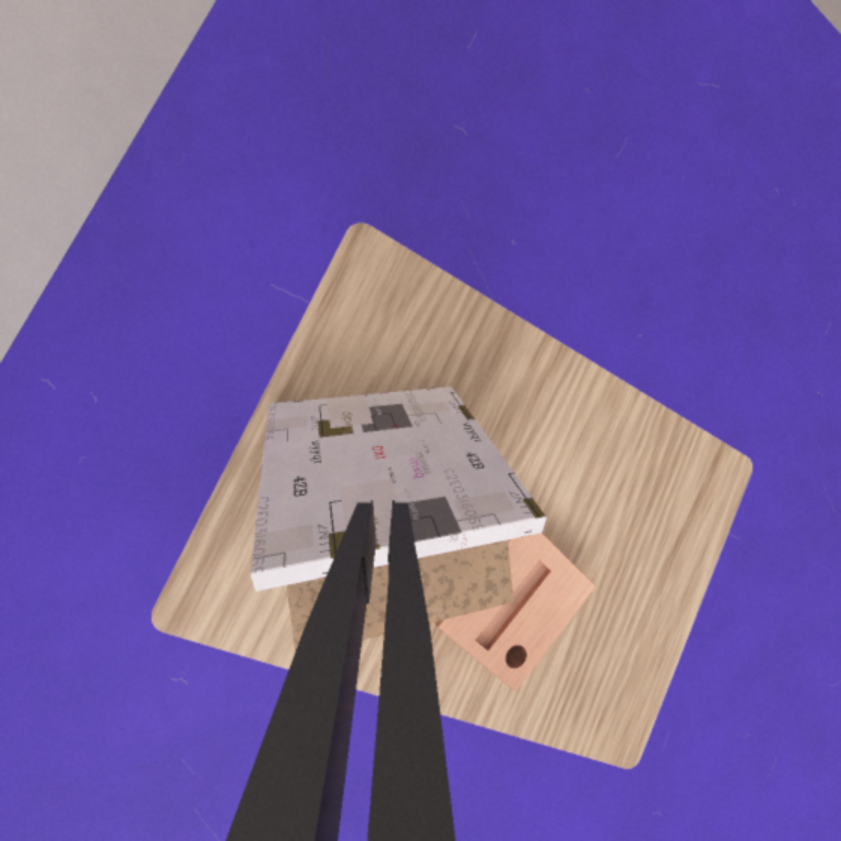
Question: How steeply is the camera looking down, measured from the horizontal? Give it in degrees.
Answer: 75

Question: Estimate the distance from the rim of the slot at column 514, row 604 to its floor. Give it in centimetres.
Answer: 0.5

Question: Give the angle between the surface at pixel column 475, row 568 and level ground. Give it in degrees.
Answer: 0

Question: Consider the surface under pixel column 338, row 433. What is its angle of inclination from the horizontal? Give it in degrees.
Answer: 60

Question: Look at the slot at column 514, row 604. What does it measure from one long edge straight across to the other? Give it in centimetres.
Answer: 1.3

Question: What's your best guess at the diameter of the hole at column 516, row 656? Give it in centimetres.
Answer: 1.6

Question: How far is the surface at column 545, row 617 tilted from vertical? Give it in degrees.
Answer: 90

